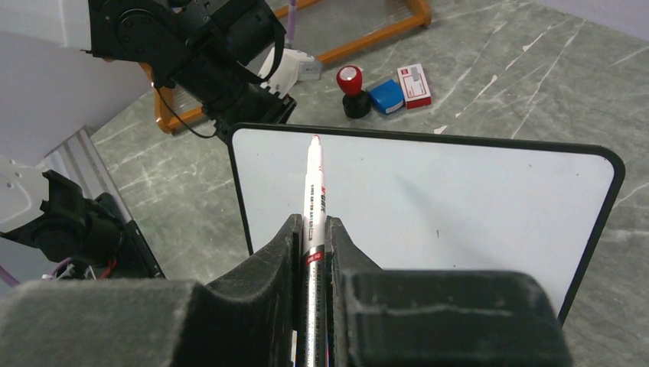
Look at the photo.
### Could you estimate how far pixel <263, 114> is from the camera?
402 mm

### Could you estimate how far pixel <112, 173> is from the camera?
584 mm

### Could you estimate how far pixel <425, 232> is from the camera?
278 mm

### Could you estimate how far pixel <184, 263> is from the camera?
466 mm

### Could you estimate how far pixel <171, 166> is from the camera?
556 mm

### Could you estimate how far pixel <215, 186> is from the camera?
515 mm

